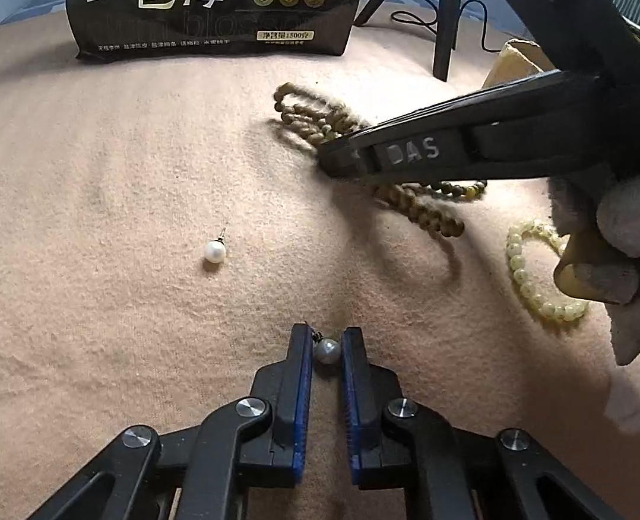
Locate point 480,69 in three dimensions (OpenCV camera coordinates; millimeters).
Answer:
(183, -215, 346)

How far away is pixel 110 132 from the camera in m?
0.175

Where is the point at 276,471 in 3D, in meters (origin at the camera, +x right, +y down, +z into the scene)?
(-0.009, 0.044, 0.067)

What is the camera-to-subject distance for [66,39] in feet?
0.801

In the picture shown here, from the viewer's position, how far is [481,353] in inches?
5.32

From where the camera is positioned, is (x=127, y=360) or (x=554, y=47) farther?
(x=127, y=360)

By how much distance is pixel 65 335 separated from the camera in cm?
10.9

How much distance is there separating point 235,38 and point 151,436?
27.7cm

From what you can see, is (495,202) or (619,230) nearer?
(619,230)

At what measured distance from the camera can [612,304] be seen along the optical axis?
0.346 feet

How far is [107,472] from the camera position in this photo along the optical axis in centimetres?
5.5

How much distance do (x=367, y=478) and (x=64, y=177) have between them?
0.184 meters

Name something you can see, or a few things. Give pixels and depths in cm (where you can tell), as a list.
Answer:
- tan blanket [44, 226]: 13.1 cm
- pale yellow bead bracelet [526, 282]
- pearl earring [327, 352]: 12.3 cm

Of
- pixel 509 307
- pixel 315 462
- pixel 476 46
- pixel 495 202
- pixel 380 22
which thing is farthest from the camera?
pixel 476 46

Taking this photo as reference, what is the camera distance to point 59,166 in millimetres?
153

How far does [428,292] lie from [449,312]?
0.012 meters

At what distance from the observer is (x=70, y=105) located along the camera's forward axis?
0.605 ft

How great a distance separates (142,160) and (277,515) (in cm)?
16.7
